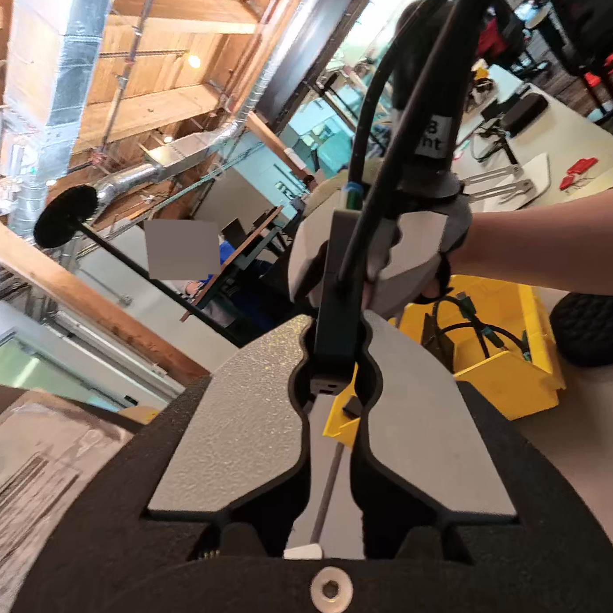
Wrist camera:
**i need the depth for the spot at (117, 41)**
400.2 centimetres

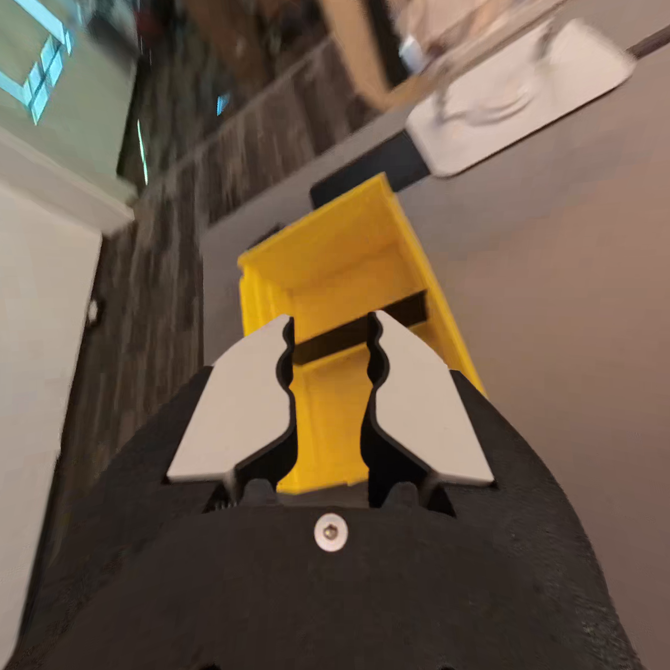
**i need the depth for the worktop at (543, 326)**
28.6 centimetres

